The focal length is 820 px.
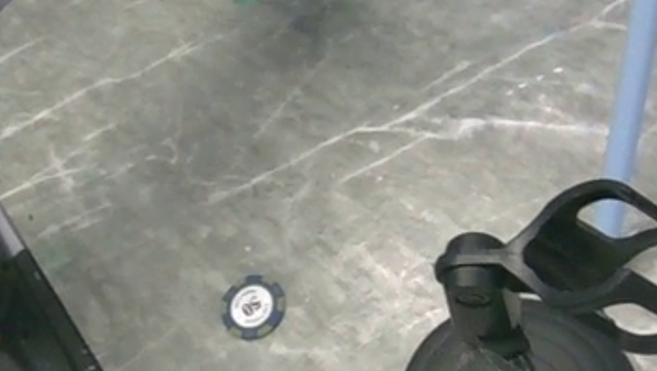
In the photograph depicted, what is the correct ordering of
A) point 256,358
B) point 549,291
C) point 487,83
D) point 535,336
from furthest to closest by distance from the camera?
1. point 487,83
2. point 256,358
3. point 535,336
4. point 549,291

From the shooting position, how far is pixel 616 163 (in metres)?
0.39

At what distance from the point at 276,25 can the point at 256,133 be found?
8.7 cm

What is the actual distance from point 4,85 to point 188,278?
0.867ft

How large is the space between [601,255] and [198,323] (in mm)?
288

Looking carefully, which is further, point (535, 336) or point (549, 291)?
point (535, 336)

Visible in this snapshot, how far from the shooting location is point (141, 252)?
52.2 centimetres

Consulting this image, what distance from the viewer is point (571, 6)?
0.51 m

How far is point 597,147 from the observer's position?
18.20 inches

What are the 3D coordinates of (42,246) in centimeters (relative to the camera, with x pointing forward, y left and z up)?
(55.1, 20.0, -4.3)

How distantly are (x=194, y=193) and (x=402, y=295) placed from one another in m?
0.16

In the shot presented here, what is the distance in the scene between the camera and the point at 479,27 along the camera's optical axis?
526 millimetres

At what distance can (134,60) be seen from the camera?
608mm

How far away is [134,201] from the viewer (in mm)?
544

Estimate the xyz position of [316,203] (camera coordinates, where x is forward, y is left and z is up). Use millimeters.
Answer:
(500, 9, -12)

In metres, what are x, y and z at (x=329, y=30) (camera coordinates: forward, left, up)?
(0.562, 0.001, 0.103)

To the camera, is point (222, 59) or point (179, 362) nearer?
point (179, 362)

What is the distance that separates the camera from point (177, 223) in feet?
1.72

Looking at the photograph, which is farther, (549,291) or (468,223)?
(468,223)

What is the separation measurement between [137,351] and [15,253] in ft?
0.45

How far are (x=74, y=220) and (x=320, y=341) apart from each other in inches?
8.20

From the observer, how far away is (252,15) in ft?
1.94

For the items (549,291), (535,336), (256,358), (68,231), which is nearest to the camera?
(549,291)
